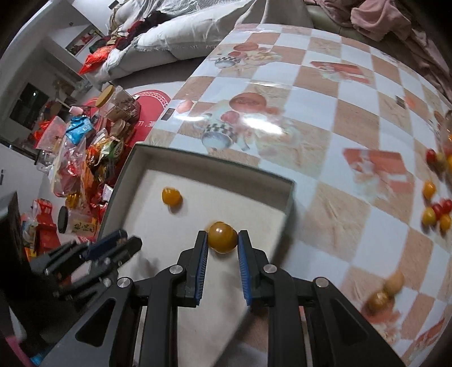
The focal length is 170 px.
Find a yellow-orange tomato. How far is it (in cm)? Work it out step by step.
Location: (171, 196)
Edge pixels: (172, 187), (172, 206)
Size in the image = 206 - 187 = 19 px
Physical size ≈ 2.2 cm
Depth = focal length · physical size / size in the image = 170 · 2.2 / 19 = 19.7 cm
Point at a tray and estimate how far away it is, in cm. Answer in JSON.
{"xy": [251, 199], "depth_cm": 17.3}
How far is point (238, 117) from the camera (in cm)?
20.9
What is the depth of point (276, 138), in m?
0.184
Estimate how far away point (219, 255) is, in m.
0.168
